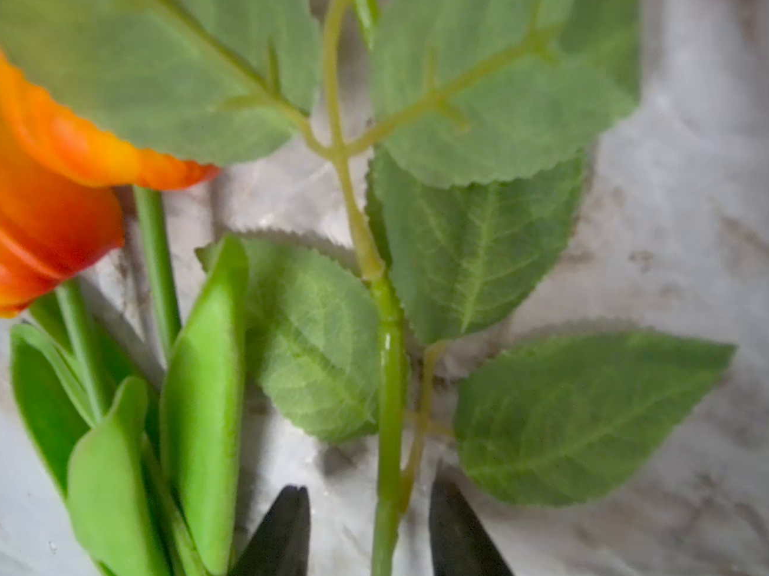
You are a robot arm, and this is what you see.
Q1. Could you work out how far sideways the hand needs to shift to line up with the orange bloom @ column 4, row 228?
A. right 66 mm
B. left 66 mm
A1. B.

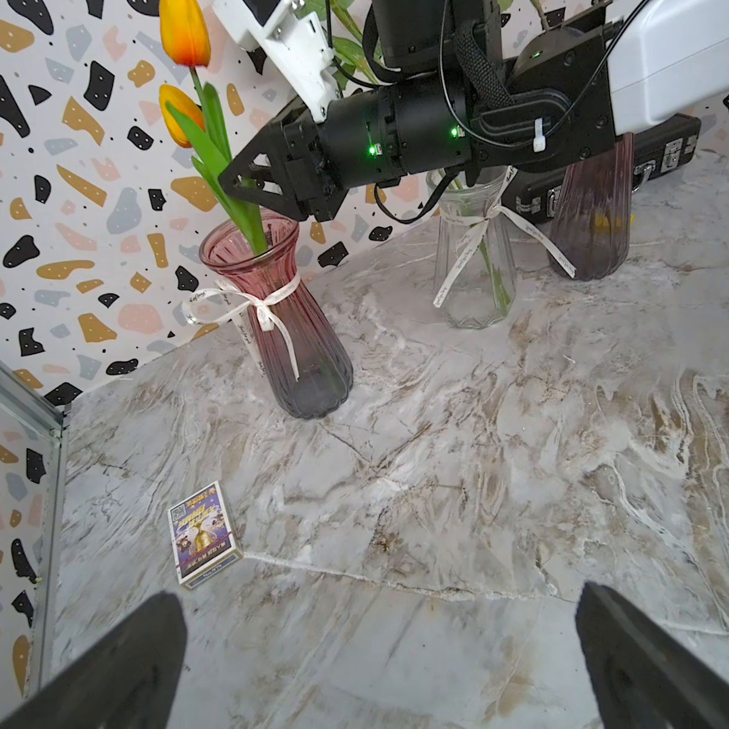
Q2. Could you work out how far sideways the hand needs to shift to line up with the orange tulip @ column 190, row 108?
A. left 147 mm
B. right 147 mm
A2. A.

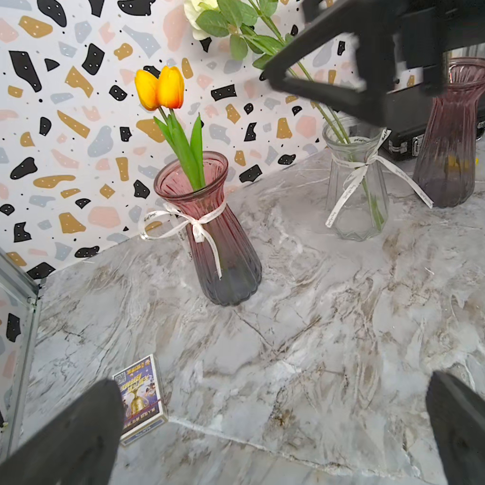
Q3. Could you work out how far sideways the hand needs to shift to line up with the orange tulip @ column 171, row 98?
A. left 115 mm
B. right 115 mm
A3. A.

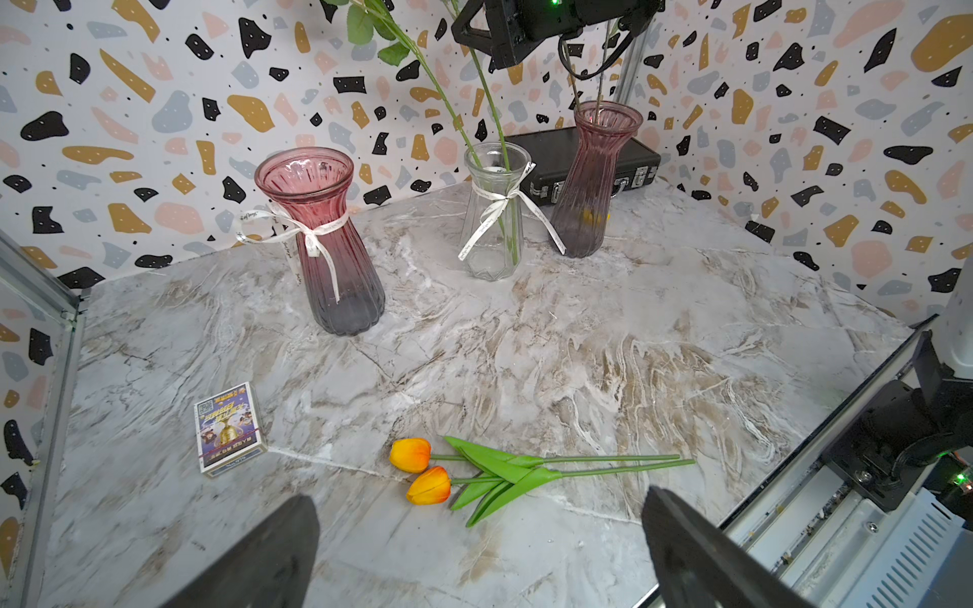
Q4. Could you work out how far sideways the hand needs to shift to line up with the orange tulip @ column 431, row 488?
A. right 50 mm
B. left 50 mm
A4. B.

